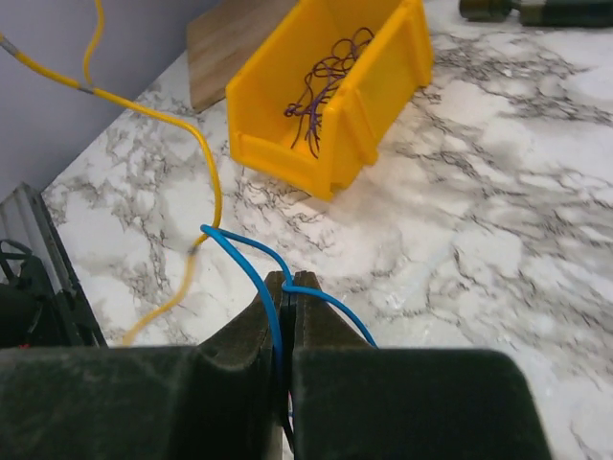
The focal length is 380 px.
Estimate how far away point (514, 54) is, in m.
0.308
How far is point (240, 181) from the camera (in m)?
0.371
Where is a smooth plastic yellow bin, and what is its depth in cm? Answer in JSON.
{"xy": [393, 67], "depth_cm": 28.7}
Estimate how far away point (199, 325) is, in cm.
30.6
